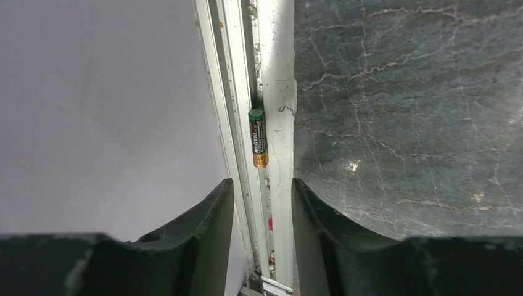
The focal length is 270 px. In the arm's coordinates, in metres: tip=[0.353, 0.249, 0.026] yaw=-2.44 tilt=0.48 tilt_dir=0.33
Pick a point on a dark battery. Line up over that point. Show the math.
Dark battery: pixel (256, 114)
Spot straight below the gripper: (278, 156)
Gap right in the picture ≈ -0.016 m
Gap up in the picture ≈ 0.026 m
Picture right, in the arm's axes = (cos(yaw), sin(yaw)) = (cos(-2.44), sin(-2.44)) = (-0.764, -0.645)
Picture up, in the arm's axes = (-sin(yaw), cos(yaw)) = (0.645, -0.764)
Move = gap right × picture right + gap up × picture up = -0.016 × (-0.764, -0.645) + 0.026 × (0.645, -0.764) = (0.029, -0.010) m
Target = tip + move = (0.353, 0.249) + (0.029, -0.010) = (0.382, 0.239) m
Length of the move = √(0.029² + (-0.010)²) = 0.031 m
Lined up already (within 0.02 m)? 0.031 ≥ 0.02, so no
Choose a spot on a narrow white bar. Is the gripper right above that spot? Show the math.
Narrow white bar: pixel (277, 21)
Spot straight below the gripper: (278, 156)
Gap right in the picture ≈ -0.002 m
Gap up in the picture ≈ 0.079 m
Picture right, in the arm's axes = (cos(yaw), sin(yaw)) = (cos(-2.44), sin(-2.44)) = (-0.764, -0.645)
Picture up, in the arm's axes = (-sin(yaw), cos(yaw)) = (0.645, -0.764)
Move = gap right × picture right + gap up × picture up = -0.002 × (-0.764, -0.645) + 0.079 × (0.645, -0.764) = (0.052, -0.059) m
Target = tip + move = (0.353, 0.249) + (0.052, -0.059) = (0.405, 0.190) m
Length of the move = √(0.052² + (-0.059)²) = 0.079 m
Lined up (within 0.02 m)? 0.079 ≥ 0.02, so no
